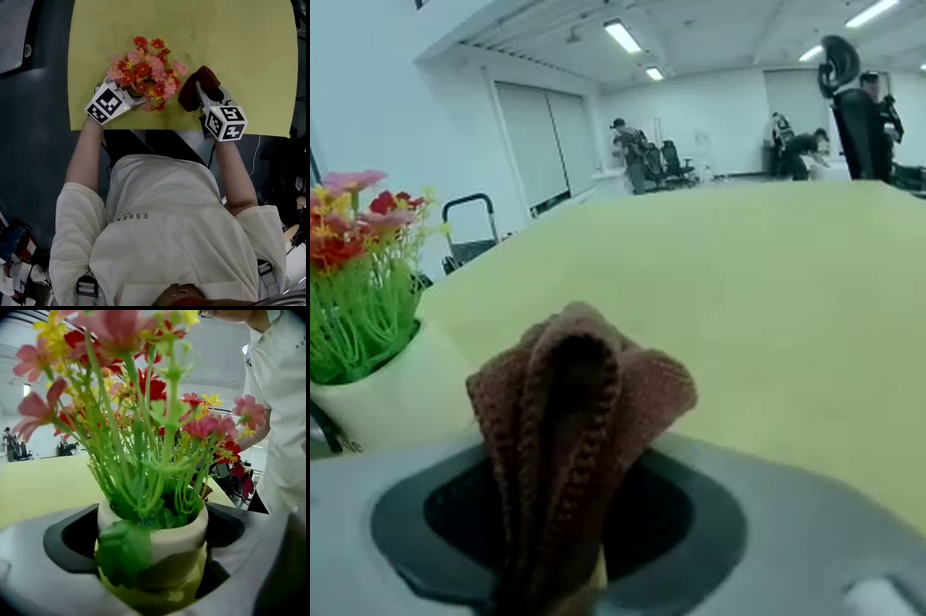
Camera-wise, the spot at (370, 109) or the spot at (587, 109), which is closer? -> the spot at (370, 109)
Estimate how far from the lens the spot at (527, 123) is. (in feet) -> 11.9 feet
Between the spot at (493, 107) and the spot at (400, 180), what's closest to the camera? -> the spot at (400, 180)
